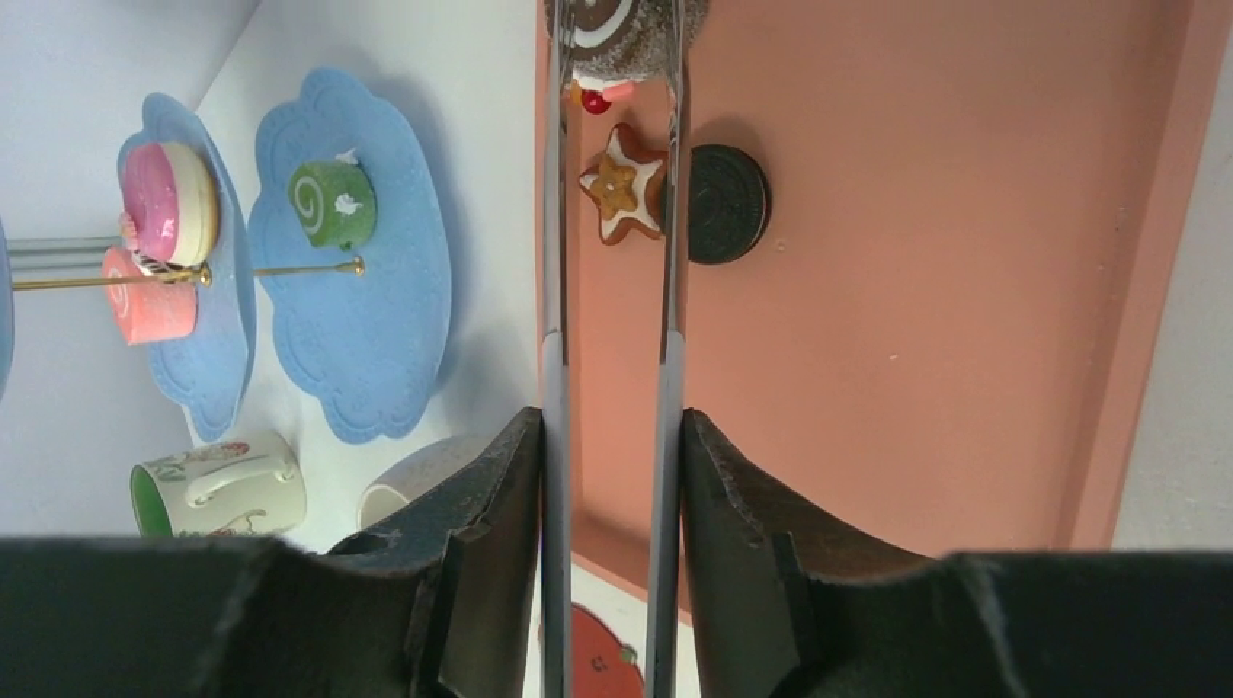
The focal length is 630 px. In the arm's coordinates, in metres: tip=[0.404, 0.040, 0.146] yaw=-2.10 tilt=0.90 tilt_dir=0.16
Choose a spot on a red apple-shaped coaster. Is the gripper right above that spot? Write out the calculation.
Red apple-shaped coaster: pixel (596, 665)
Spot straight below the gripper: (814, 332)
Offset right in the picture ≈ -0.122 m
Offset up in the picture ≈ -0.225 m
Picture right, in the arm's axes = (cos(yaw), sin(yaw)) = (cos(-2.10), sin(-2.10)) = (-0.505, -0.863)
Picture up, in the arm's axes = (-sin(yaw), cos(yaw)) = (0.863, -0.505)
Move = offset right × picture right + offset up × picture up = -0.122 × (-0.505, -0.863) + (-0.225) × (0.863, -0.505) = (-0.133, 0.219) m
Goal = tip + move = (0.404, 0.040) + (-0.133, 0.219) = (0.271, 0.259) m
Distance to move = √((-0.133)² + 0.219²) = 0.256 m
Lined up (within 0.02 m)? 0.256 ≥ 0.02, so no
